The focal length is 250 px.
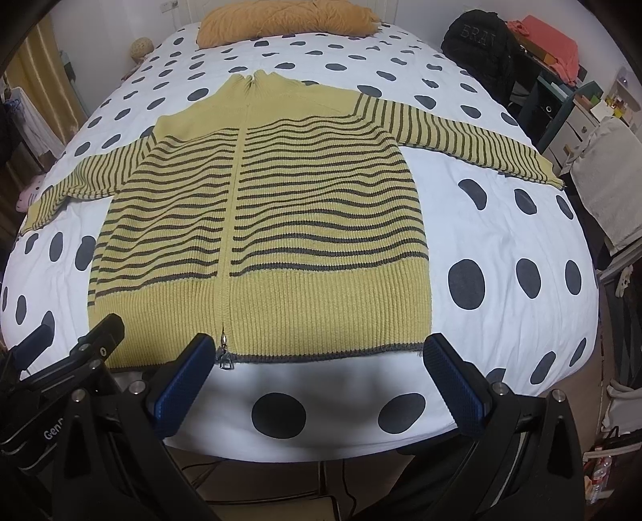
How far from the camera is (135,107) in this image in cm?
47.3

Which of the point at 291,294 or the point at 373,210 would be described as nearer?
the point at 291,294

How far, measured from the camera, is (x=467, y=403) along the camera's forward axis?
66mm

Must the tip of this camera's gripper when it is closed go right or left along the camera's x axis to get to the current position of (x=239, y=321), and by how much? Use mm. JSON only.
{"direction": "left", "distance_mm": 83}

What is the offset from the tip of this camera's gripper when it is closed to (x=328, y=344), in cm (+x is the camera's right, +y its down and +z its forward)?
(0.8, 4.4, 10.7)

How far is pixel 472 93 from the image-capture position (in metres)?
0.518

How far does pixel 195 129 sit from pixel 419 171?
1.375 feet

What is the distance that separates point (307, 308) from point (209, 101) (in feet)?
1.727

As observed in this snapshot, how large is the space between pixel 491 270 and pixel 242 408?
35.1 cm

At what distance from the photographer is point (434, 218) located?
12.24 inches

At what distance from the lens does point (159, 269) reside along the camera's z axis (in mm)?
253

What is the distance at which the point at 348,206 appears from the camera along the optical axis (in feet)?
0.995

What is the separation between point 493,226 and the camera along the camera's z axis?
1.013 ft

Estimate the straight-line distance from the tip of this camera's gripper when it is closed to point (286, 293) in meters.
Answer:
0.128

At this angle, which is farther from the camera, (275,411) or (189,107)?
(189,107)

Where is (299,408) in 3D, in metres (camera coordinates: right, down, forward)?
(-0.020, 0.151, 0.224)

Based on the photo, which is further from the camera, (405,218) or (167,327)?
(405,218)

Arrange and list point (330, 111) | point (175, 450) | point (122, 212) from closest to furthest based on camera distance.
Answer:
point (175, 450), point (122, 212), point (330, 111)

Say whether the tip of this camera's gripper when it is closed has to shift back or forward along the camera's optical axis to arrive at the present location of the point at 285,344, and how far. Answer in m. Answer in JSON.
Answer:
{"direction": "forward", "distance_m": 0.105}

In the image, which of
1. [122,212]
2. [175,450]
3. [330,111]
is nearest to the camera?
[175,450]

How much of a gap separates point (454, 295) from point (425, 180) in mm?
186

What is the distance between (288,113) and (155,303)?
1.277 feet

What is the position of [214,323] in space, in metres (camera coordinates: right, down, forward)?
(-0.110, 0.063, 0.238)

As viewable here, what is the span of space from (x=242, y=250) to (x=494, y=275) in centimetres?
32.7

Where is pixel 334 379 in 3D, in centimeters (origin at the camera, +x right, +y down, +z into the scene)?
(1.5, 11.9, 23.3)

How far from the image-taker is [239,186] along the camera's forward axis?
0.323m

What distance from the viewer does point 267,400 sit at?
8.84 inches
